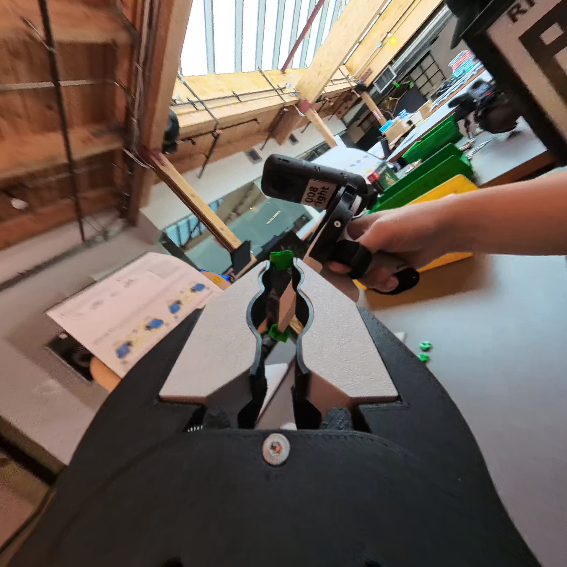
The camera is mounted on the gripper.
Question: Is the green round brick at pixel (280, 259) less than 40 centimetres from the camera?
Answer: Yes

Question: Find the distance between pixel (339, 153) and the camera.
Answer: 155.3 centimetres

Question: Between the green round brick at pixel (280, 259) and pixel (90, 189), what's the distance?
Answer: 498.4 centimetres

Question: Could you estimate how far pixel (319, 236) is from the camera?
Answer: 19.6 centimetres

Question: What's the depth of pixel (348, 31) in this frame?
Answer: 478.8 centimetres

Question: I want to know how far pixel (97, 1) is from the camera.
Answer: 204.3 centimetres

